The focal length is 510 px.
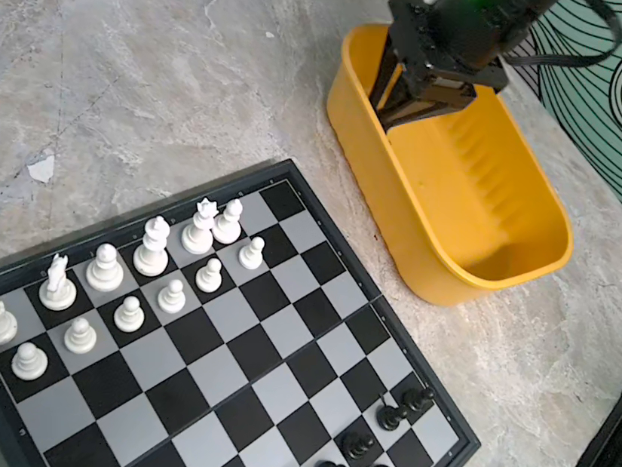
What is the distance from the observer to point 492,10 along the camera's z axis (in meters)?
0.346

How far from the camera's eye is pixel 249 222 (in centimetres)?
36.9

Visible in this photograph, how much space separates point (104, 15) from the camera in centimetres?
43.7

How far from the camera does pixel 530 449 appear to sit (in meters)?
0.393

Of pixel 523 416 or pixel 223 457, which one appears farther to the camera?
pixel 523 416

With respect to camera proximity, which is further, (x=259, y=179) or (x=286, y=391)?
(x=259, y=179)

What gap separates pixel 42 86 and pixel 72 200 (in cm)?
9.1

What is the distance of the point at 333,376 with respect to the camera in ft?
1.097

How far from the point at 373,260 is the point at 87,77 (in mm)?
257

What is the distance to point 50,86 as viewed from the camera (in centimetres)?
38.4

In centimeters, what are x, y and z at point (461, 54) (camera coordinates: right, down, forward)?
(10.9, -11.9, 37.2)

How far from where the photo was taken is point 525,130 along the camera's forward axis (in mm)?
606

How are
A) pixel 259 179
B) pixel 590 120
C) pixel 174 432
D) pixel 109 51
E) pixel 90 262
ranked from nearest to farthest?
1. pixel 174 432
2. pixel 90 262
3. pixel 259 179
4. pixel 109 51
5. pixel 590 120

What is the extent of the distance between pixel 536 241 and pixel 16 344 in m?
0.421

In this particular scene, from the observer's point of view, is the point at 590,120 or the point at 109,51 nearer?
the point at 109,51

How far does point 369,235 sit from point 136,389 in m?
0.225

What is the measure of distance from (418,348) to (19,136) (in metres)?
0.309

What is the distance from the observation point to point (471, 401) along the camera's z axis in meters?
0.393

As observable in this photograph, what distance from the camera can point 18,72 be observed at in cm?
38.0

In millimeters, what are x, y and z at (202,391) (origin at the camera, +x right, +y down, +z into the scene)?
(-64, 89, 298)

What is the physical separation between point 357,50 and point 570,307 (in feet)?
1.014

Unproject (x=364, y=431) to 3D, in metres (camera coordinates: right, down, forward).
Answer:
(0.036, 0.123, 0.324)

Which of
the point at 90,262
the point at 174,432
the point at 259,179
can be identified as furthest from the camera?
the point at 259,179
